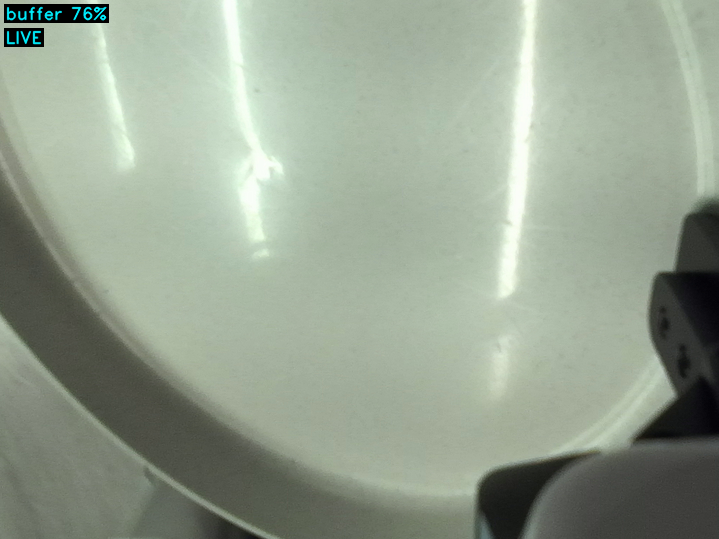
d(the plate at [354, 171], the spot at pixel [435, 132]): 0.03 m.
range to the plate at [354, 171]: 0.20 m.
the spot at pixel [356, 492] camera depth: 0.24 m.
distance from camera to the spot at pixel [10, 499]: 0.57 m.
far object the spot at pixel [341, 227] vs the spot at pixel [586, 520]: The spot at pixel [341, 227].
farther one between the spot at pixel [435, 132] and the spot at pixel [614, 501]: The spot at pixel [435, 132].
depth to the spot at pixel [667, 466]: 0.08 m.
